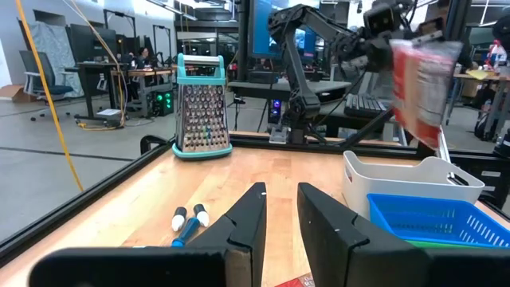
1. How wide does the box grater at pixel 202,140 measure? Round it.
In reality, the box grater at pixel 202,140 is 12 centimetres wide.
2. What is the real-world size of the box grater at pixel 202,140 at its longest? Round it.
End to end, the box grater at pixel 202,140 spans about 25 centimetres.
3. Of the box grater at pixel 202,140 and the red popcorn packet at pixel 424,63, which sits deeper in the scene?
Comparing the red popcorn packet at pixel 424,63 and the box grater at pixel 202,140, the more distant object is the box grater.
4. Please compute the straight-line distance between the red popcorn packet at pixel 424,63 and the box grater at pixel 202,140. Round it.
The Euclidean distance from the red popcorn packet at pixel 424,63 to the box grater at pixel 202,140 measures 48 centimetres.
